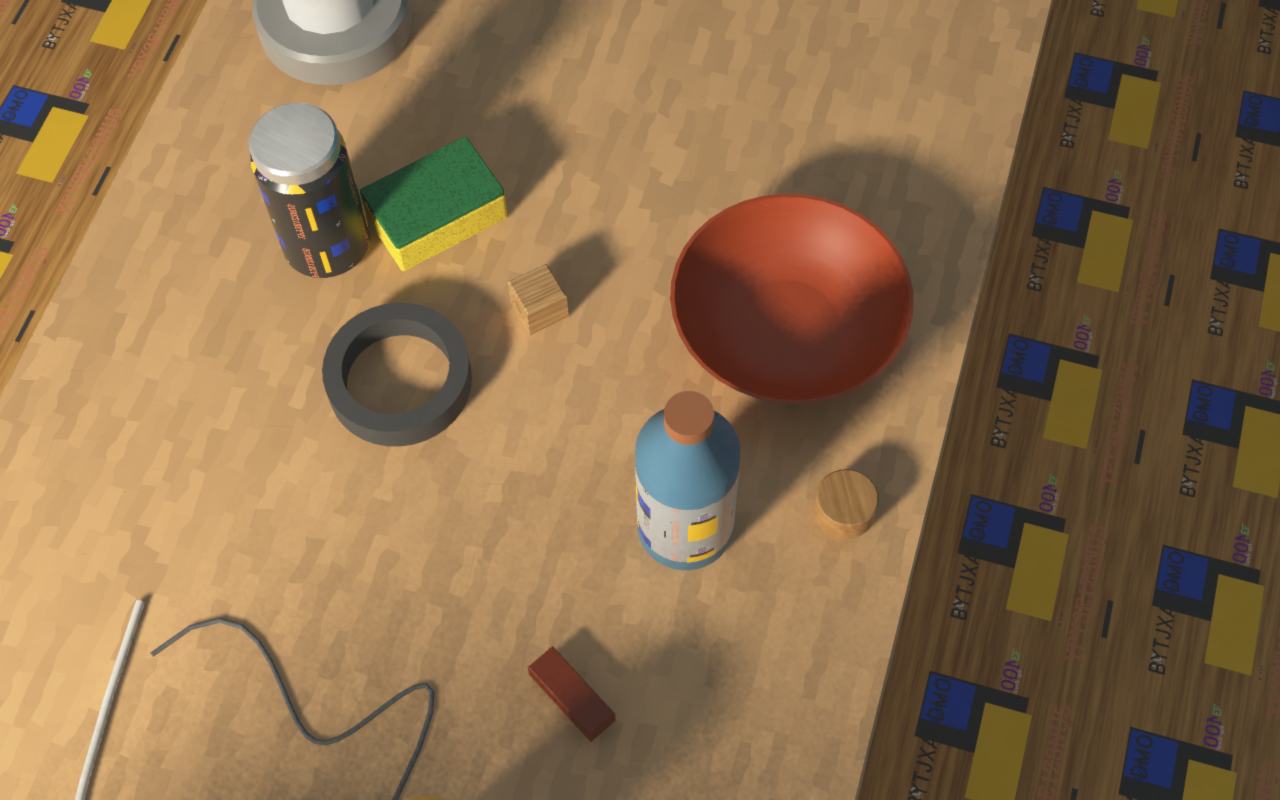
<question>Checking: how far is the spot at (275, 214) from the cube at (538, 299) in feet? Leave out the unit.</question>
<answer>0.6</answer>
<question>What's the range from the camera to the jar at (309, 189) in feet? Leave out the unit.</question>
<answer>3.9</answer>
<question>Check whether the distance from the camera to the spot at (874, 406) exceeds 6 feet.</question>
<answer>No</answer>
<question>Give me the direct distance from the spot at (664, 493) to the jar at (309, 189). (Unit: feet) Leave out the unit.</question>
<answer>1.1</answer>
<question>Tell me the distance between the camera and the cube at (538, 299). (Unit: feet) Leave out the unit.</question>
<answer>4.1</answer>
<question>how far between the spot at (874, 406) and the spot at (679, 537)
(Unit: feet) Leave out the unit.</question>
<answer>0.6</answer>
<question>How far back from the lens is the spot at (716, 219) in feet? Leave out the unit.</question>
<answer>4.1</answer>
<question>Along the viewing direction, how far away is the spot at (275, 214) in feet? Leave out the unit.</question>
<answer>4.0</answer>
